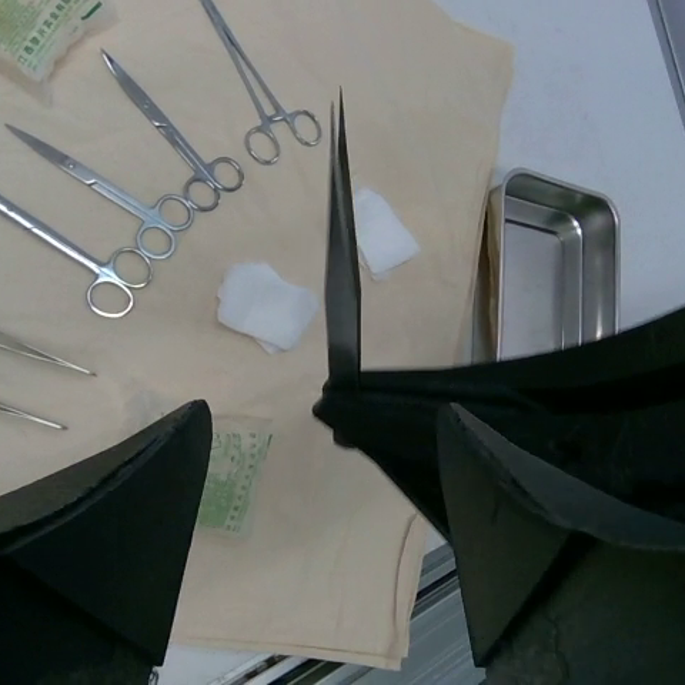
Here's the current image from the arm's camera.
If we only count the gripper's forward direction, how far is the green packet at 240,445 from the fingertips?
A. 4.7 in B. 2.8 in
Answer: A.
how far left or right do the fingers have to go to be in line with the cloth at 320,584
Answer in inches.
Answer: Left: 0.6 in.
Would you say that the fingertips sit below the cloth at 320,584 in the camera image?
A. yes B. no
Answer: B.
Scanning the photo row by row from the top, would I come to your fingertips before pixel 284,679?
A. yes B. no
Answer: A.
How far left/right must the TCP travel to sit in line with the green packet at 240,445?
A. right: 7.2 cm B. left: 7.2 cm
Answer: B.
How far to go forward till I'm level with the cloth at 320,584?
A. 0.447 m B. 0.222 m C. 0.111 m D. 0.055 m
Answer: D.
